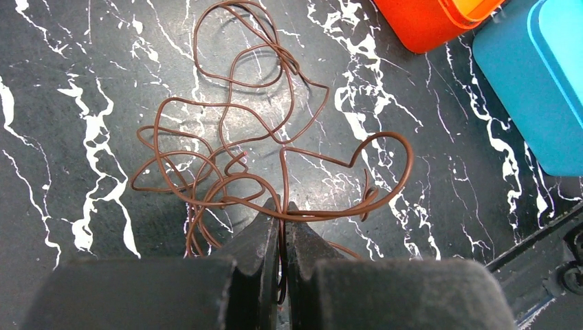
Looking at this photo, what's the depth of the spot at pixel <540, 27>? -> 23.6cm.
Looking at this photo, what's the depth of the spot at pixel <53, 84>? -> 19.1cm.
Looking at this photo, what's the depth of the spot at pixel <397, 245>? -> 26.5cm.
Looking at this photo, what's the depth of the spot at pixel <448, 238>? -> 28.2cm.
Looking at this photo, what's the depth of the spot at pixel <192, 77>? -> 21.6cm.
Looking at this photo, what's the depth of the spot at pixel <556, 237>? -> 32.5cm.
